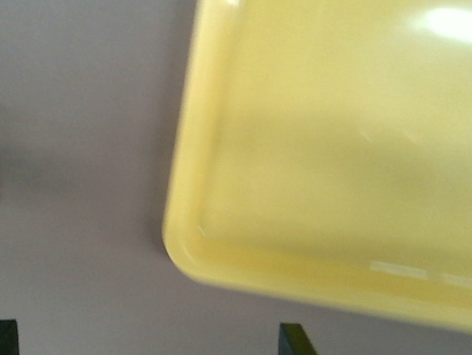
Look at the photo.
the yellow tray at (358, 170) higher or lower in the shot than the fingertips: Higher.
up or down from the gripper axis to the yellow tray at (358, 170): Up.
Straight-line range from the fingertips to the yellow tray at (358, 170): 0.226 meters.
